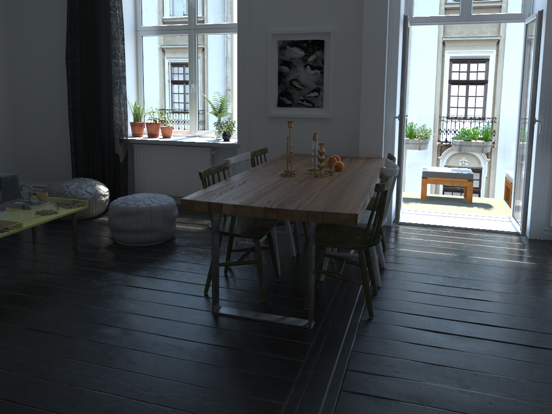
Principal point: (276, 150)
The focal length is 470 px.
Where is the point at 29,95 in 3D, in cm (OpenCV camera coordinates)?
(-309, -69, 596)

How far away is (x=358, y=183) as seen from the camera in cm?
328

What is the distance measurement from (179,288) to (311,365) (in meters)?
1.24

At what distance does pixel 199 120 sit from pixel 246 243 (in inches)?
103

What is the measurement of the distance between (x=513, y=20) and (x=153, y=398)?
15.0 ft

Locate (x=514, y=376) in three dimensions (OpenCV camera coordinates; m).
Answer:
(1.14, 1.08, 2.26)

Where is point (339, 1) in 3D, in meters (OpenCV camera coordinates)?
(0.63, -1.47, 4.71)

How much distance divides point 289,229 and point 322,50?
6.42ft

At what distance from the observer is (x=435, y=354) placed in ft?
8.03

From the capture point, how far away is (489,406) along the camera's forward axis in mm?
2037

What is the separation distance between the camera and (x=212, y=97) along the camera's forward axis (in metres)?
5.76

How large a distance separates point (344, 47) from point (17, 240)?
3.53 m

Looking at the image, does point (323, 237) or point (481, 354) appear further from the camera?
point (323, 237)

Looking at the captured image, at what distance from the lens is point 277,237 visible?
4384mm

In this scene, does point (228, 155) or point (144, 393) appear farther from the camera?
point (228, 155)

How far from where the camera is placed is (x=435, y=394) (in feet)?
6.94

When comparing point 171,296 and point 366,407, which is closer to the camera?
point 366,407

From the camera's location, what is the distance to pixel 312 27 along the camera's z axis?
4.82 metres

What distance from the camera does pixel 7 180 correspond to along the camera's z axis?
4.68 m

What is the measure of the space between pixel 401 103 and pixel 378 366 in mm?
2765

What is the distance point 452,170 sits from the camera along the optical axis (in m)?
5.99

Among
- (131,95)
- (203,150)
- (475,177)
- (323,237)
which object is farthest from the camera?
(475,177)

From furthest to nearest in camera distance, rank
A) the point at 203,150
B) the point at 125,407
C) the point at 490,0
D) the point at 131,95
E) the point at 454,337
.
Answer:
the point at 490,0 > the point at 131,95 > the point at 203,150 > the point at 454,337 > the point at 125,407
